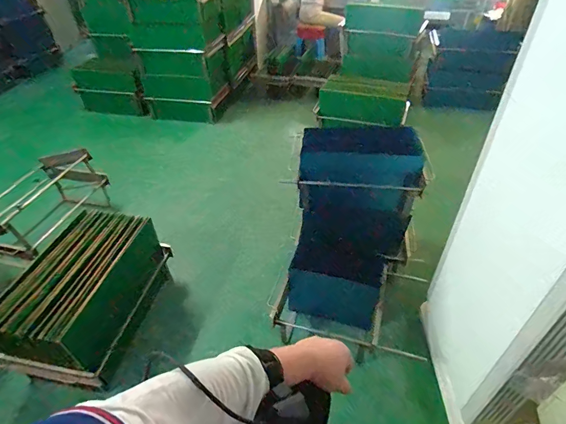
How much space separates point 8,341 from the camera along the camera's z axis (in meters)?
1.266

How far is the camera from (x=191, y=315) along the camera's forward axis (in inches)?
71.81

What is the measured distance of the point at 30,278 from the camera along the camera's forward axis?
1441mm

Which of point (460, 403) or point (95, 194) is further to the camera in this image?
point (95, 194)

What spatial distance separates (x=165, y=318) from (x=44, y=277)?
1.878 feet

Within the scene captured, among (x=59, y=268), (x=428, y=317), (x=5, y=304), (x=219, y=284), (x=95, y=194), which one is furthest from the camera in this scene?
(x=95, y=194)

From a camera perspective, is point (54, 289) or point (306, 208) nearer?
point (54, 289)

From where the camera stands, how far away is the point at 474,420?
131.2 cm

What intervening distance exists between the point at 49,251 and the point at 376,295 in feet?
4.904

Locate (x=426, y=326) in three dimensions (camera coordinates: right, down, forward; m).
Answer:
(0.689, 0.549, 1.727)

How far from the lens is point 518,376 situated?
1.022 metres

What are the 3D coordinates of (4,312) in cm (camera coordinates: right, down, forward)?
(-102.0, 36.9, 131.8)

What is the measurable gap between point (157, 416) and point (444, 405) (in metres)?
1.429

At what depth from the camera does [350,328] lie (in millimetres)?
1711

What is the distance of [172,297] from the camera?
5.950 feet

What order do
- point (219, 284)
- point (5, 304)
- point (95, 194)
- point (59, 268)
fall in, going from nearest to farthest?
1. point (5, 304)
2. point (59, 268)
3. point (219, 284)
4. point (95, 194)

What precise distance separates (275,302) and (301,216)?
1.656ft

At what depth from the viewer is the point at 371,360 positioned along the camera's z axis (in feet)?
5.169

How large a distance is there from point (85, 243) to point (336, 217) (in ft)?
3.865

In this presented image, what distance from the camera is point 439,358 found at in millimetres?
1511

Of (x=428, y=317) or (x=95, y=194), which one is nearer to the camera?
(x=428, y=317)

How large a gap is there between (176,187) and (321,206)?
1.319 meters

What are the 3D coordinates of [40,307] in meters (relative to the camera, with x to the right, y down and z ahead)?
(-0.925, 0.366, 1.372)
